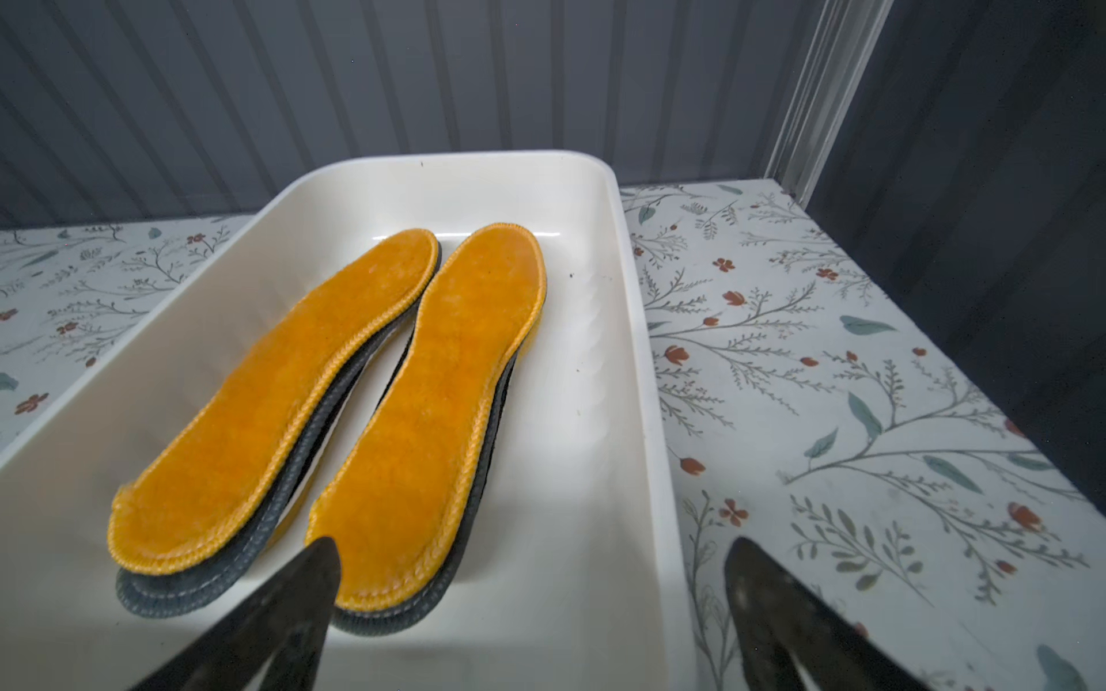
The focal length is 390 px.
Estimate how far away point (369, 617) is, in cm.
14.0
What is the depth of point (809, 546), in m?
0.176
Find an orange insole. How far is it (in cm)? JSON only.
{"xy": [389, 509], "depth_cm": 15.5}
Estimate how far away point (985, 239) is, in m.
0.237
